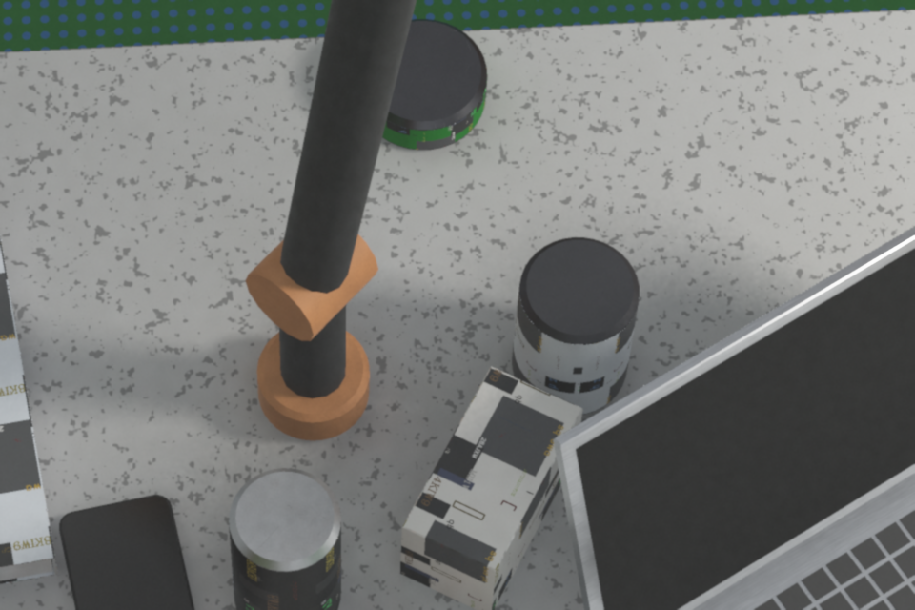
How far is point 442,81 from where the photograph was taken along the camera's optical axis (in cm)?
226.5

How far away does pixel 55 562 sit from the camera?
6.954 ft

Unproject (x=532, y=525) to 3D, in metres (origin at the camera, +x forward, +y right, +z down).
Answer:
(2.130, 0.046, 0.136)

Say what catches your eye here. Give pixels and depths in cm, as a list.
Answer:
- can [576, 321]: 210.4 cm

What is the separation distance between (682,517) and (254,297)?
287 millimetres

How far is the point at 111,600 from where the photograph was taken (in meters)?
2.120

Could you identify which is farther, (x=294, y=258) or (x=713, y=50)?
(x=713, y=50)

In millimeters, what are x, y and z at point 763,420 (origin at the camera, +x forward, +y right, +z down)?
(2046, 182, 69)

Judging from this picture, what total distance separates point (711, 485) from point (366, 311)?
289 mm

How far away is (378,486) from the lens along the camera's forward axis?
2.170m

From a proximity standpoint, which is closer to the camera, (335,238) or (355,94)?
(355,94)

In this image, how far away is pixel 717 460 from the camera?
2044 millimetres

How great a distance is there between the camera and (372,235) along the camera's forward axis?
2251 mm

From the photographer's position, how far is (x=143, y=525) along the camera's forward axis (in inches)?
84.39

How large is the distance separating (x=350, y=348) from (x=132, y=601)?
21.1 centimetres

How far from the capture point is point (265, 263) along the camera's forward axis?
2.036 metres

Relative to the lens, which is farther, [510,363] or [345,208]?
[510,363]

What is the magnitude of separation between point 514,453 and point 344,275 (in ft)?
0.543
